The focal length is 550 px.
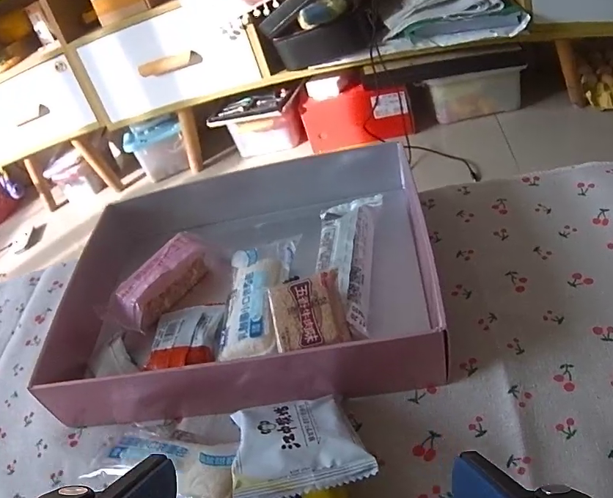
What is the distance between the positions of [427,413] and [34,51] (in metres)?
1.27

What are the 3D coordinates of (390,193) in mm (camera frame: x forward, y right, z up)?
(427, 65, 44)

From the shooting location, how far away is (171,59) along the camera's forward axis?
1.05 m

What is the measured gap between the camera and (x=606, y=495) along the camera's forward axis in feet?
0.68

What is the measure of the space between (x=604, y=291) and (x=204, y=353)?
0.25 meters

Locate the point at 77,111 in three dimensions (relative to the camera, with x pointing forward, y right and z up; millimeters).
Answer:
(1139, -512, 323)

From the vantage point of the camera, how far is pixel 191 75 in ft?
3.54

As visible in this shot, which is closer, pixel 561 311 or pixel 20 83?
pixel 561 311

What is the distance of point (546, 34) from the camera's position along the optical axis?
37.04 inches

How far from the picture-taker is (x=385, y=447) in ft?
0.87

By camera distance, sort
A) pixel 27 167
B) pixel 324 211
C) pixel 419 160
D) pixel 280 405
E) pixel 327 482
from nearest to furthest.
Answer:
1. pixel 327 482
2. pixel 280 405
3. pixel 324 211
4. pixel 419 160
5. pixel 27 167

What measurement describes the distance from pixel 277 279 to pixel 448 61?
82.9cm

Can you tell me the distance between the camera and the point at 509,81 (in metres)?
1.06

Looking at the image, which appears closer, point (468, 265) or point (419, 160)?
point (468, 265)

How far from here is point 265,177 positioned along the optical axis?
43.0 cm

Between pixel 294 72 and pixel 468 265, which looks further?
pixel 294 72

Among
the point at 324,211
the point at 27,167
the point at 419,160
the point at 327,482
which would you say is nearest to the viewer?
the point at 327,482

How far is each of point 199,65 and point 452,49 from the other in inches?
19.71

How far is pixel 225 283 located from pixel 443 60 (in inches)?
31.97

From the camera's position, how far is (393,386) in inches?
11.23

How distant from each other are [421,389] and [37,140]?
1199mm

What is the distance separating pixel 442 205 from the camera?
1.328 ft

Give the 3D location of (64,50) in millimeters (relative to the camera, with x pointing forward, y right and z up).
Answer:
(1038, -510, 439)
